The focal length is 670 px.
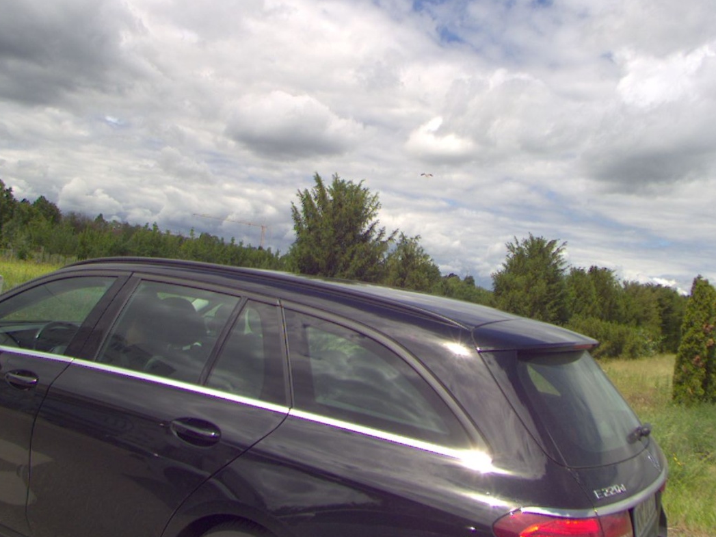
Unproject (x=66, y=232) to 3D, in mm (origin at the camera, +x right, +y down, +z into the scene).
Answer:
(-31953, -3801, 73337)

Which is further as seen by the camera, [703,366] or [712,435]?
[703,366]

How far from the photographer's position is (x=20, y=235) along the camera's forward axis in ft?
191

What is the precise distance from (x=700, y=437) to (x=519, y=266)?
17.9 meters

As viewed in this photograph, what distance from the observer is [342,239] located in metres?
19.0

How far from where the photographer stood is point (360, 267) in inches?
719

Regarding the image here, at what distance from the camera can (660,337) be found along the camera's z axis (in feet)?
157

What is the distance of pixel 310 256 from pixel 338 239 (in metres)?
1.04

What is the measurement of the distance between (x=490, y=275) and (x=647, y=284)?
3366 centimetres

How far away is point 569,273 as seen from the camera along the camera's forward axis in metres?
39.4

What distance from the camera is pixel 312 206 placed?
18.5 meters

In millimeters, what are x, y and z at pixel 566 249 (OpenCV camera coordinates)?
(9932, -878, 32407)

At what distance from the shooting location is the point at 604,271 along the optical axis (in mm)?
41535

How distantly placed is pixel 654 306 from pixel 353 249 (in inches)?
1515

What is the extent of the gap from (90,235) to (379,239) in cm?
6097

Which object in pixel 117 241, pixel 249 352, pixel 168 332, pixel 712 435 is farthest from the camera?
pixel 117 241

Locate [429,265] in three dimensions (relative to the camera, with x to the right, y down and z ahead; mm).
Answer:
(2394, -105, 22795)

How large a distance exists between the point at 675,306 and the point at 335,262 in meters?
48.8

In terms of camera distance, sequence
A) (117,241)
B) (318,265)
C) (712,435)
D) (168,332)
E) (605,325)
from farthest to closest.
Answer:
(117,241) → (605,325) → (318,265) → (712,435) → (168,332)

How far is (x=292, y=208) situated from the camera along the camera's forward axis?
19256mm

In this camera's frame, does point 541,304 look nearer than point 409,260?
No

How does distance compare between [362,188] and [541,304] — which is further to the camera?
[541,304]

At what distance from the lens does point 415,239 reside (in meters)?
22.5
